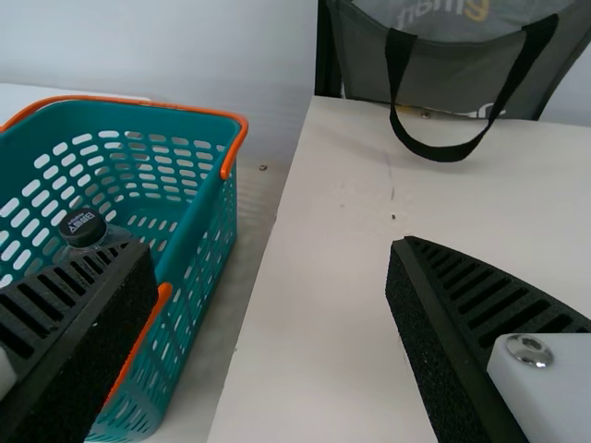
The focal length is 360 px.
> At what distance from the camera does the orange handle at <238, 142> appear? Measure in inches. No need to be exact.
15
> what is distance between the black-capped bottle at <84, 226> and the orange handle at <238, 142>
Measure in inches. No need to be exact.
7
> Find out if the black-capped bottle at <84, 226> is farther than 6 inches from the camera
yes
> Can you tell if the point at <327, 224> is more than 10 inches away from the camera?
yes
> Give the depth of the point at <366, 175> relative to the camera. Measure in inches. No need to be exact.
17
> Which is closest to the camera between the point at <242, 239> and the point at <199, 293>?
point at <199, 293>
> Depth-wise, which is further back, the point at <297, 344> or the point at <349, 54>?
point at <349, 54>
